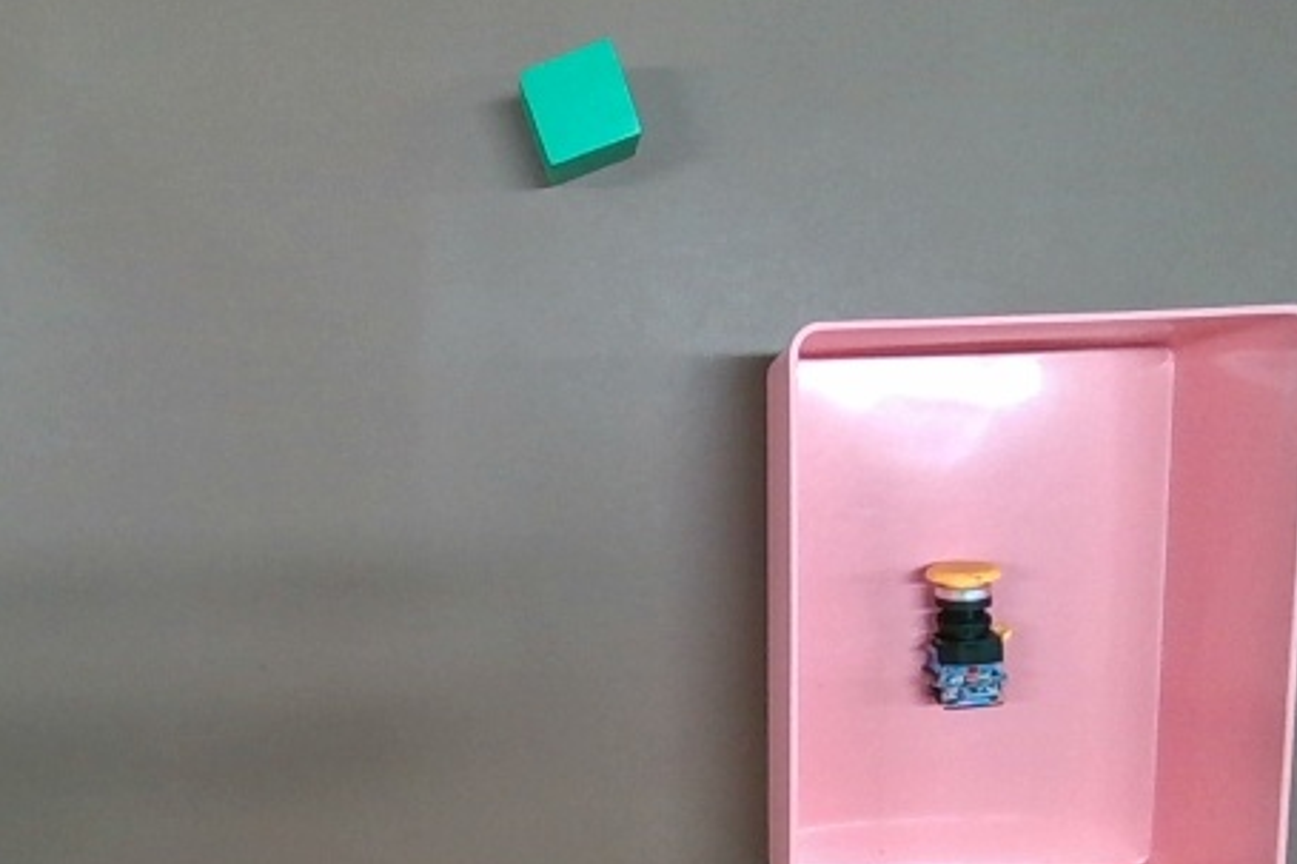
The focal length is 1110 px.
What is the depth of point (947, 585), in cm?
59.2
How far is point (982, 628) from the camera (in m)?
0.591
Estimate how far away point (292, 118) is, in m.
0.595
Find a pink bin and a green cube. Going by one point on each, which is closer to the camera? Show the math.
Pink bin: at (1090, 822), depth ~ 63.1 cm
Green cube: at (577, 101), depth ~ 54.4 cm
Comparison: 54.4 < 63.1
Answer: green cube
